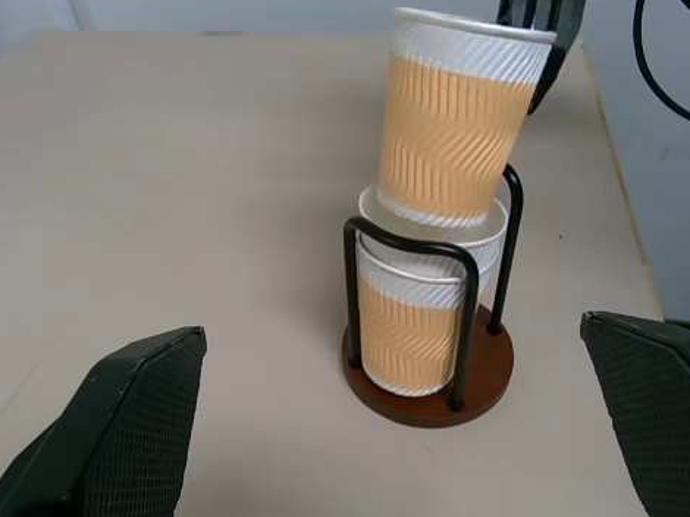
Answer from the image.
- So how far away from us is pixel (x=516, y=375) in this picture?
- 0.335 metres.
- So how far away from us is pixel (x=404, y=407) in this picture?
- 0.312 metres.
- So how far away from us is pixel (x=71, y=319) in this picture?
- 0.378 metres.
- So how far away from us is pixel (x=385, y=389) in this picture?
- 0.322 metres.
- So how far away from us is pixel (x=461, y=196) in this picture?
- 0.258 metres.
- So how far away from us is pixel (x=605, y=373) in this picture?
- 0.098 metres.
